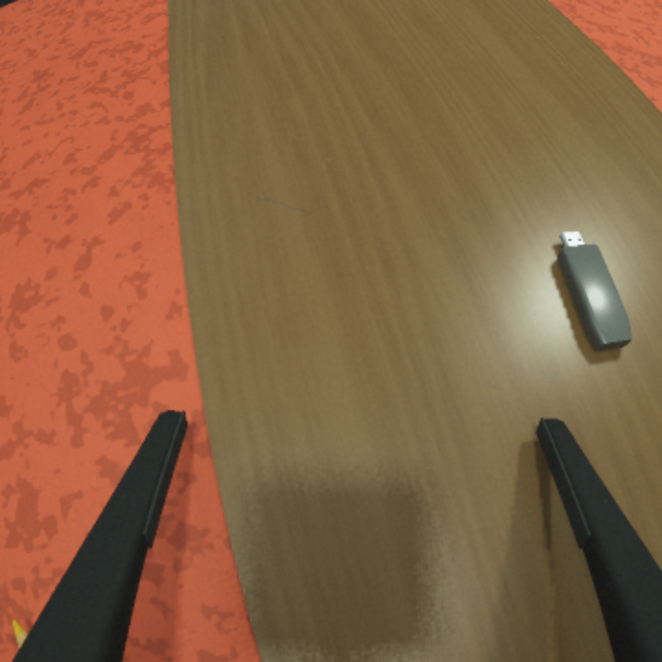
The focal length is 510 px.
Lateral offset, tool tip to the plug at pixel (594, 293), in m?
Right 0.07 metres.
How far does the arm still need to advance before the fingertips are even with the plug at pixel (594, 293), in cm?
3 centimetres.
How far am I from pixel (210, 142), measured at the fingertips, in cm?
13 centimetres.
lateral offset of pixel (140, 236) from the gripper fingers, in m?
Left 0.07 metres.
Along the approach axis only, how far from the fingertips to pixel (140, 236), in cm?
6 centimetres.
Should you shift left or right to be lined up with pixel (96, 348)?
Left.
